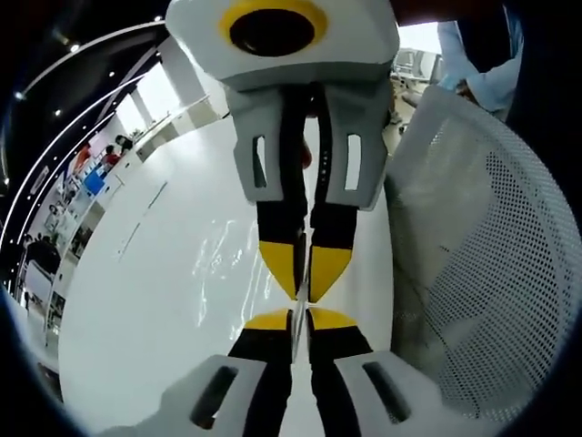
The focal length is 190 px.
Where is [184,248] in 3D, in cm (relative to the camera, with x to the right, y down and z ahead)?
(-18.9, 5.0, 28.6)

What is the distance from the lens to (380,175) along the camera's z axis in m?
0.08

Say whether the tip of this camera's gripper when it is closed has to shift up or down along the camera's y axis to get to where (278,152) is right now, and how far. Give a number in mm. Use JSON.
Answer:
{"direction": "up", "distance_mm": 83}

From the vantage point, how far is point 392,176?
0.27m

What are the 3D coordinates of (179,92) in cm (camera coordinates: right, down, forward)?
(-277.3, -301.9, 323.1)

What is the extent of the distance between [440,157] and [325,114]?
16.9 centimetres

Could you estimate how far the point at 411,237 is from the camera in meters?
0.20

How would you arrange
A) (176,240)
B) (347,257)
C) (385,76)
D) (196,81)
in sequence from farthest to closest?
(196,81)
(176,240)
(347,257)
(385,76)

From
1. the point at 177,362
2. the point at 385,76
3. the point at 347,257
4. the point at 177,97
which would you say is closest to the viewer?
the point at 385,76

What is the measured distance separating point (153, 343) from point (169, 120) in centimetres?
345.4

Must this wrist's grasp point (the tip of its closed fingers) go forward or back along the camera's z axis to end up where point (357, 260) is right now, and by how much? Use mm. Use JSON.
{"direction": "forward", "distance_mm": 75}

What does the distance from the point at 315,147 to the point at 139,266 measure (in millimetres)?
439

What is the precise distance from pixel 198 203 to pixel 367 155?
14.17 inches

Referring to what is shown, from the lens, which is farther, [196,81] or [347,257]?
[196,81]

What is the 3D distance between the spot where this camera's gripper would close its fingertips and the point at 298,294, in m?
0.006

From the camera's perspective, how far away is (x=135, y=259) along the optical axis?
1.008 feet

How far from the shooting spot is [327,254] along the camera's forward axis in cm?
10.1

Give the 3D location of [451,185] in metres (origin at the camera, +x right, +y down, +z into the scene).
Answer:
(0.157, -0.034, 0.144)

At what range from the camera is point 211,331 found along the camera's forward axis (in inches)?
7.22

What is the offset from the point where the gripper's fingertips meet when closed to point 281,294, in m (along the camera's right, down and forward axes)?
(-0.013, 0.032, 0.074)

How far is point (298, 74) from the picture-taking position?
0.209 feet

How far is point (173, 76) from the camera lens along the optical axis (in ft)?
9.51

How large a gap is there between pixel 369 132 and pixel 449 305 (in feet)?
0.51

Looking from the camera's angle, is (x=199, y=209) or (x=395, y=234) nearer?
(x=395, y=234)

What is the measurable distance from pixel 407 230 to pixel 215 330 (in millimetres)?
260

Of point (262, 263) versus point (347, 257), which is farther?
point (262, 263)

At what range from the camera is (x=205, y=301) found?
21.2 cm
